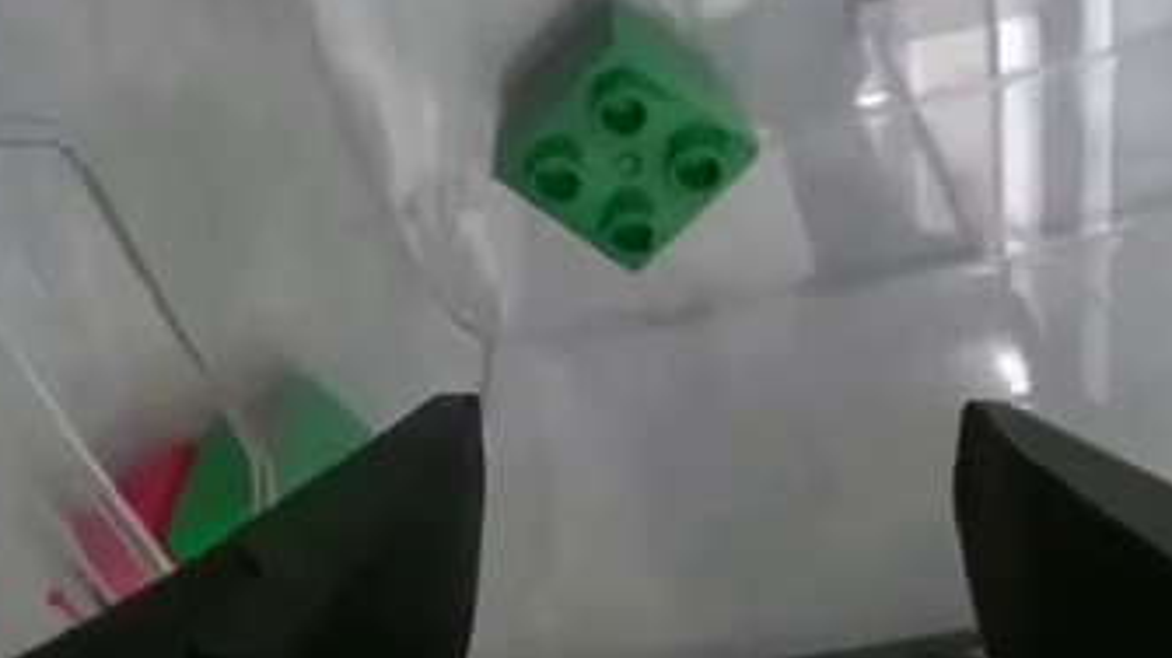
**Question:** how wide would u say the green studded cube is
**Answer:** Close to 4.4 cm.

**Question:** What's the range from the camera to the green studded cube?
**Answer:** Roughly 19.2 cm.

